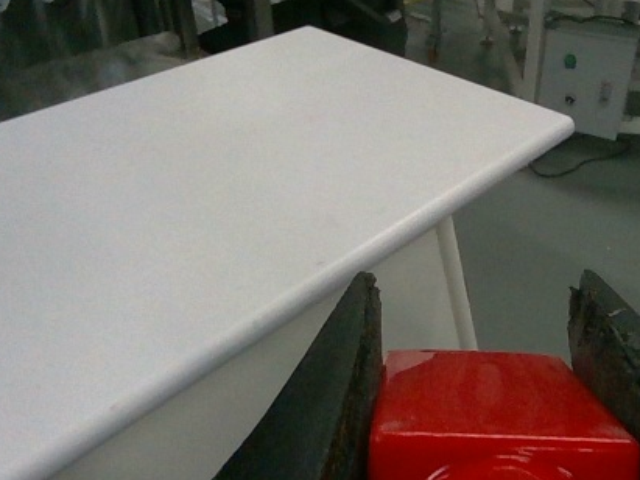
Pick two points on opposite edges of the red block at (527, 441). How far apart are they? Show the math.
True size ≈ 3.3 cm
Endpoints: (369, 441), (636, 441)
Size in pixels = 636 − 369 = 267 px
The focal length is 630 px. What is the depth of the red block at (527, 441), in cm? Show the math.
Distance from the camera = focal length × true size / size in pixels = 630 × 3.3 / 267 = 7.8 cm
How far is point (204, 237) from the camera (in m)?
0.547
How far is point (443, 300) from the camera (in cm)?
86.8
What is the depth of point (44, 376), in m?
0.419
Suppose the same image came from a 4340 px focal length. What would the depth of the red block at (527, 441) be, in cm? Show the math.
Distance from the camera = focal length × true size / size in pixels = 4340 × 3.3 / 267 = 53.6 cm
